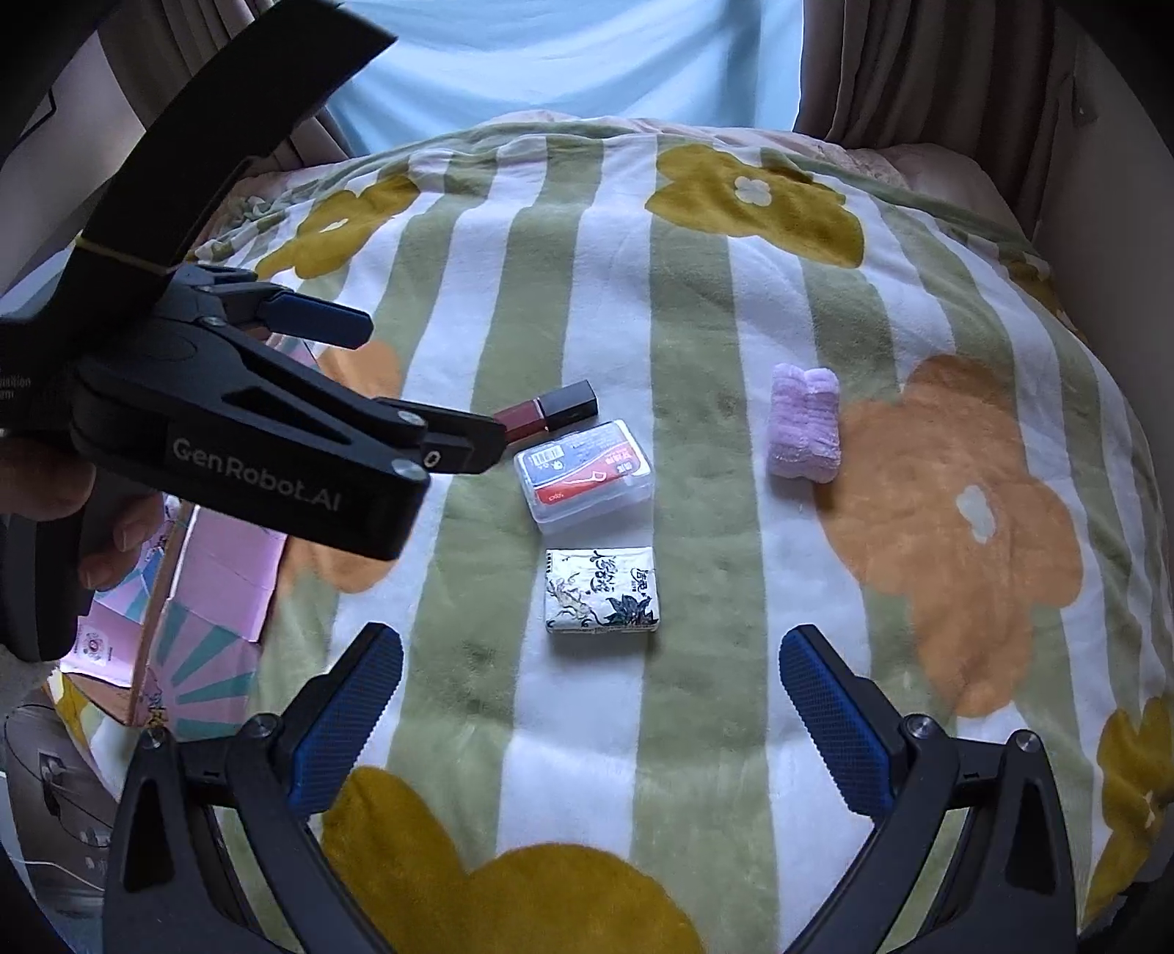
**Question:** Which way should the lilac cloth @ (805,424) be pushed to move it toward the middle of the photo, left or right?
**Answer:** Left

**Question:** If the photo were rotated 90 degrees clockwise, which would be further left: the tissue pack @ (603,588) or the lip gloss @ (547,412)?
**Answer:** The tissue pack

